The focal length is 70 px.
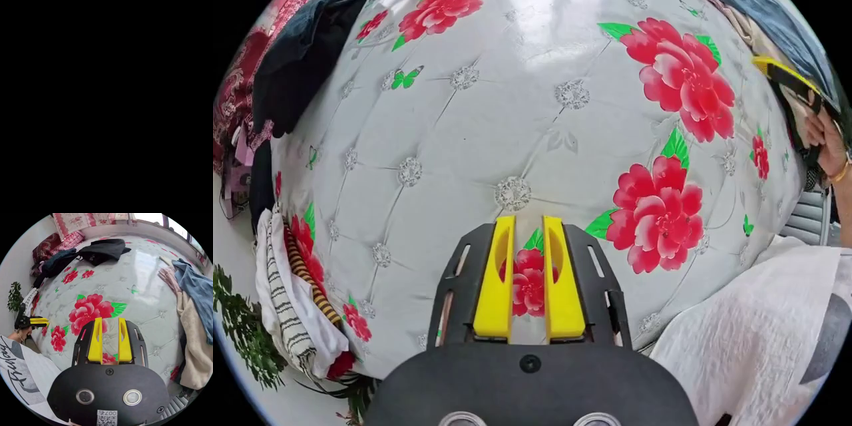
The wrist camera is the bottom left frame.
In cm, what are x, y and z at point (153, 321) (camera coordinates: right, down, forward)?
(19.0, 0.8, 23.2)

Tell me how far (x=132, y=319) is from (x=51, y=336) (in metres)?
0.453

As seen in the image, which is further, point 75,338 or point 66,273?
point 66,273

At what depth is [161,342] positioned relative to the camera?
20.5cm

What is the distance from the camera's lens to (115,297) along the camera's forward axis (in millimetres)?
291

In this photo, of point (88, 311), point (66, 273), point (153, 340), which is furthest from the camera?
point (66, 273)

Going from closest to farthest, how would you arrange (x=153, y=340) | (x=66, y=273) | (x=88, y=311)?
(x=153, y=340) → (x=88, y=311) → (x=66, y=273)

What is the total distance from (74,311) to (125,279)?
321 millimetres

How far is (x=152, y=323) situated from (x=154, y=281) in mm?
244

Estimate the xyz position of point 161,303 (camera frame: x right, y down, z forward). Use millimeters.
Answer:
(253, -73, 241)

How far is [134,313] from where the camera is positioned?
10.09 inches

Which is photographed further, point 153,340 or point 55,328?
point 55,328

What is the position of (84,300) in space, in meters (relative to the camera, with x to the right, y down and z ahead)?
(-0.113, -0.096, 0.323)

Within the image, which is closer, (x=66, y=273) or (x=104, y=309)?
(x=104, y=309)

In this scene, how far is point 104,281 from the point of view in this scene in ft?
1.083

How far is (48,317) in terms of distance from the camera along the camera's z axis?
14.53 inches

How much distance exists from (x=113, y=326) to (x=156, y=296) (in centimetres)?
25.2

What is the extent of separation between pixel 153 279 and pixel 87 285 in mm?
380

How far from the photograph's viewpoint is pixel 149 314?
0.796 feet

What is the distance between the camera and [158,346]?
0.669 feet

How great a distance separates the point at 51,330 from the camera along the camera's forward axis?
13.07 inches

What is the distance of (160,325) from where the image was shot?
221 millimetres

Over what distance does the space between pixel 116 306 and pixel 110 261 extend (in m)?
0.384
